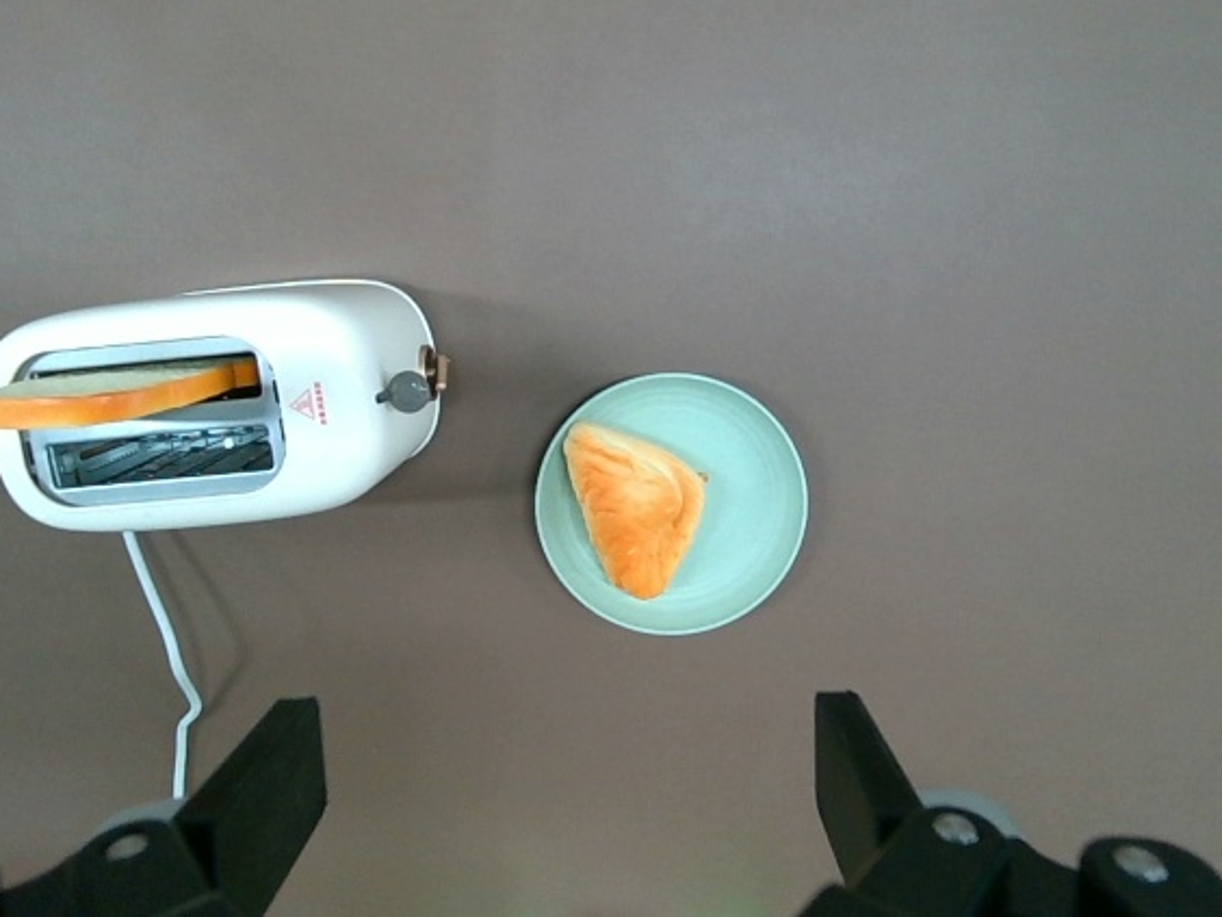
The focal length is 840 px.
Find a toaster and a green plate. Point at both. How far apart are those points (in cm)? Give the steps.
Toaster: at (300, 441), depth ≈ 46.2 cm
Green plate: at (698, 419), depth ≈ 61.0 cm
Offset across the image ≈ 23.3 cm
Depth offset = 61.0 - 46.2 = 14.8 cm
Straight-line distance = sqrt(offset across the image^2 + depth offset^2) = sqrt(23.3^2 + 14.8^2) = 27.6 cm
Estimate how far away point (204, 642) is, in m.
0.652
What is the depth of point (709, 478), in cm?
61.8
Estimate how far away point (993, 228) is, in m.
0.594
